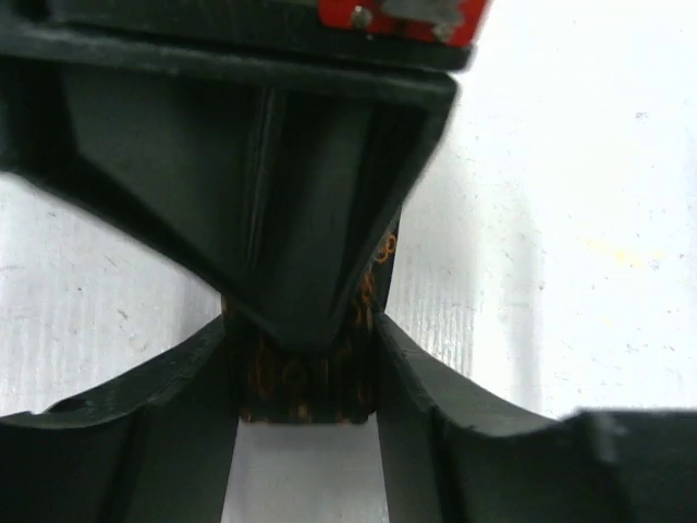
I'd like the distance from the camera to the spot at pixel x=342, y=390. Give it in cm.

12.5cm, roughly.

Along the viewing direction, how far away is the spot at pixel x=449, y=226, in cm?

I'd say 16.3cm.

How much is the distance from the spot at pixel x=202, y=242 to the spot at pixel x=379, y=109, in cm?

Roughly 4.1cm in a straight line.

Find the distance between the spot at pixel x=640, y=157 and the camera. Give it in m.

0.174m from the camera.

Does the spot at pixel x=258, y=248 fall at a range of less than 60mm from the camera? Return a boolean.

False

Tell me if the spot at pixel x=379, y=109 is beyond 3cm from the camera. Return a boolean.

True

